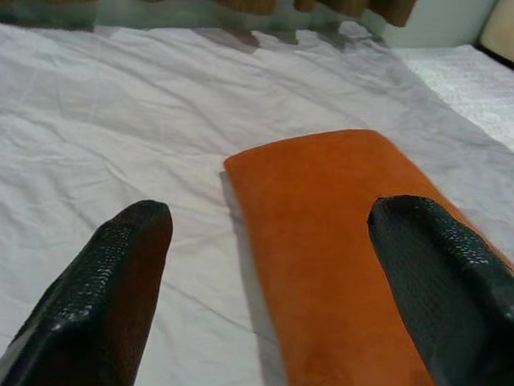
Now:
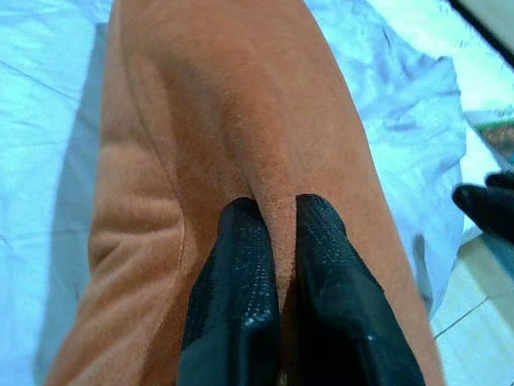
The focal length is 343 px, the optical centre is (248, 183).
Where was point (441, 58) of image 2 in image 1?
out of view
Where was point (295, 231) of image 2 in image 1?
moved
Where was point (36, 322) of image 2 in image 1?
out of view
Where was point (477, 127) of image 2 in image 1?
out of view
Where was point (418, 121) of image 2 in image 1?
out of view
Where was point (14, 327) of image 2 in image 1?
out of view
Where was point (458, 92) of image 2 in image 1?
out of view
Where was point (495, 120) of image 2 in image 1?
out of view
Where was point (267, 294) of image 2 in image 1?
on the gripper
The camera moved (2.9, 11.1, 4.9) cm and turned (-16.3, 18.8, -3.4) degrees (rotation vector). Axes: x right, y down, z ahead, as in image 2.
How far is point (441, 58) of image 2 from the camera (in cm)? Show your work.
Same point in image 1: out of view, so can't triangulate
Depth: about 71.4 cm
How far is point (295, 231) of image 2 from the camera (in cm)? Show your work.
Same point in image 1: it moved, so can't triangulate
Depth: about 7.3 cm
